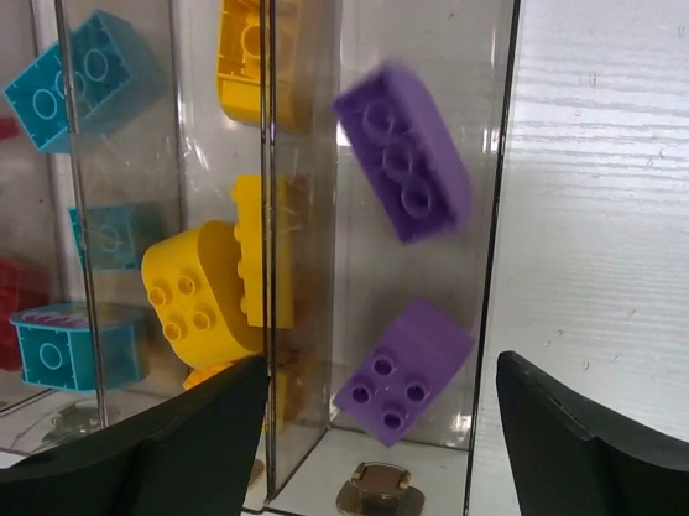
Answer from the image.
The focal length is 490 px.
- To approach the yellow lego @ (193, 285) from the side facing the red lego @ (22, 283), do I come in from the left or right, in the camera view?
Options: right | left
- left
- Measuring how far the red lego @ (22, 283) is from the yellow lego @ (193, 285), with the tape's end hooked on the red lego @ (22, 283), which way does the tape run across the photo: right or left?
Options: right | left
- right
